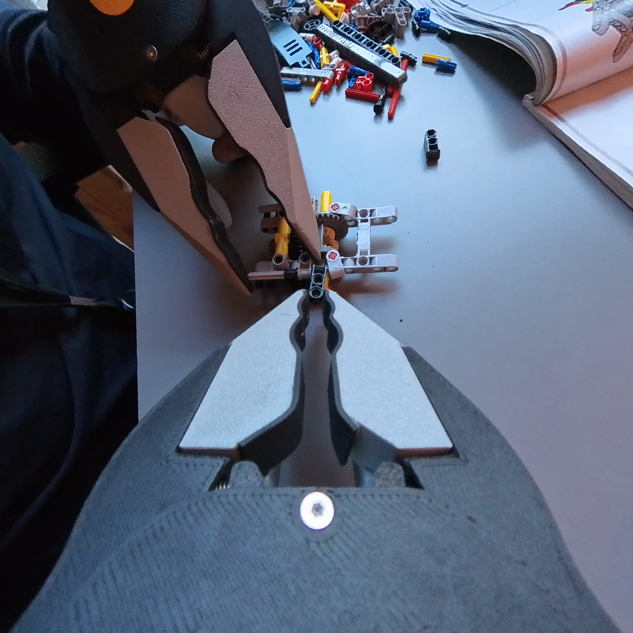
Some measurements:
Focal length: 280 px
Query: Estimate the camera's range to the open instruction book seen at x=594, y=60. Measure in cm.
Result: 16.5 centimetres
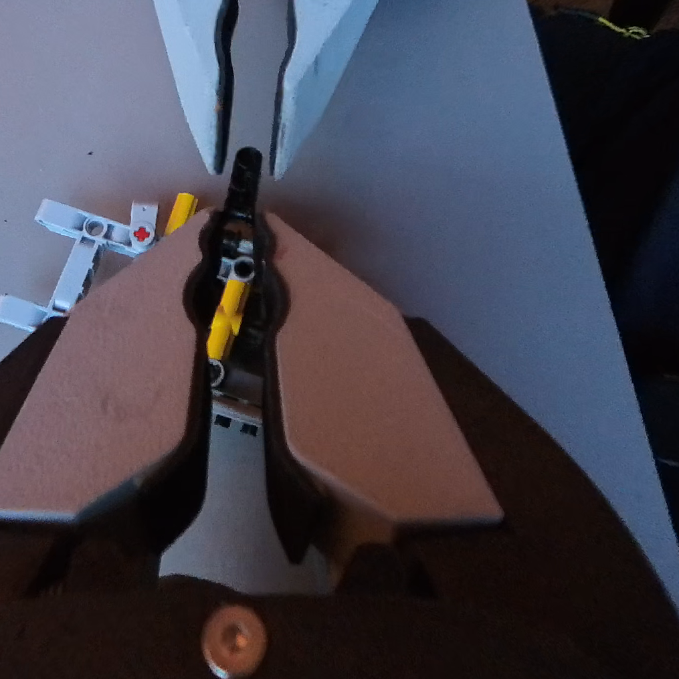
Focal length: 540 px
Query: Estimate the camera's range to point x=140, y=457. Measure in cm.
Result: 7.0 centimetres
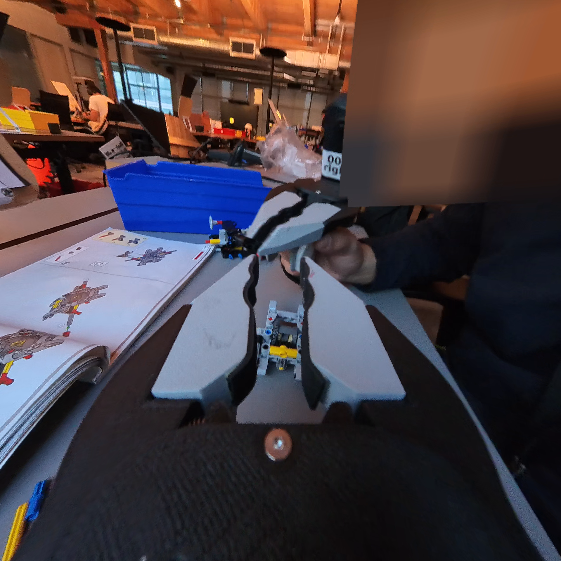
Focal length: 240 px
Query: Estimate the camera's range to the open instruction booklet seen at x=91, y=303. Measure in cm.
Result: 24.9 centimetres
